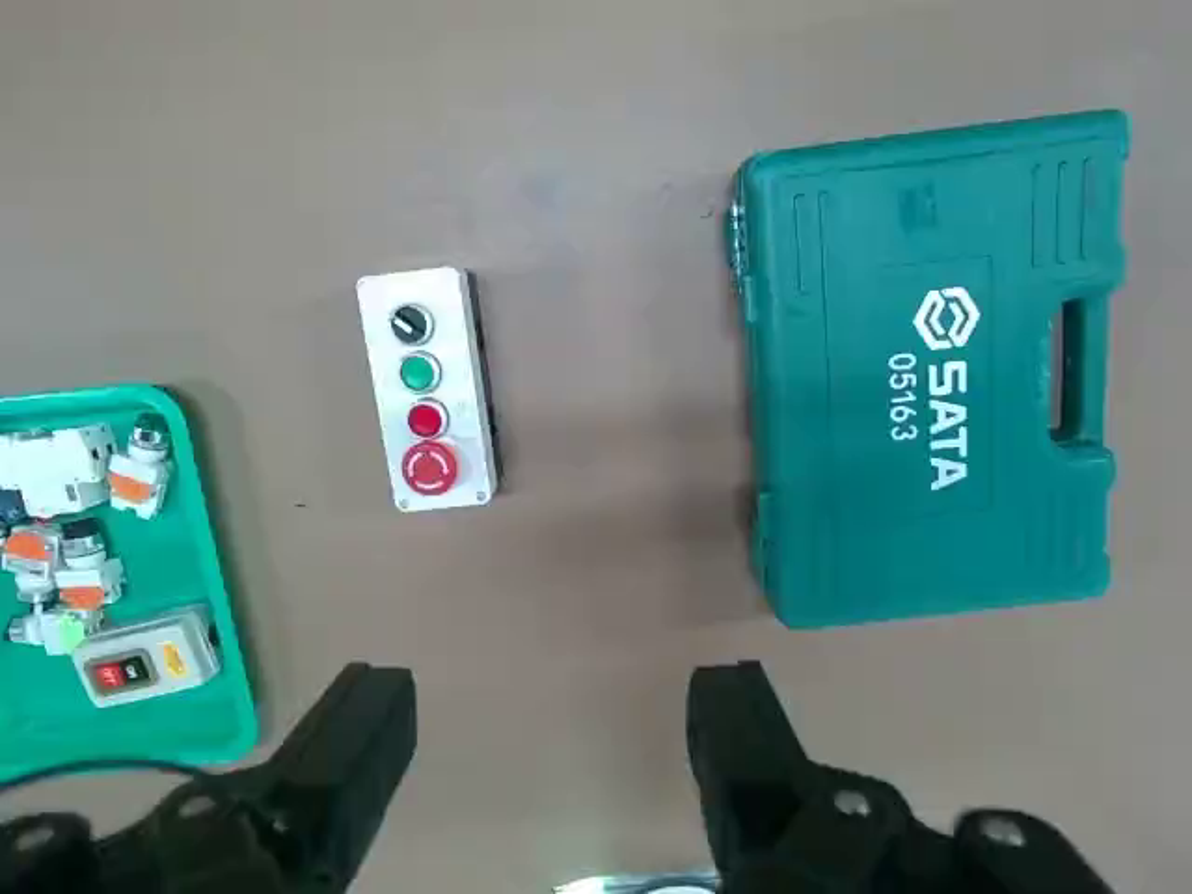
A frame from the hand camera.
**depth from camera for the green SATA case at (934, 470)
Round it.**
0.51 metres.

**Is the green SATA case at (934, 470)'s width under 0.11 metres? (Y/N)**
N.

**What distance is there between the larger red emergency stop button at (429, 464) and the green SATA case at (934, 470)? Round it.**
0.36 metres.

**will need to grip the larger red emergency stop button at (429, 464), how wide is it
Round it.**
0.04 metres.

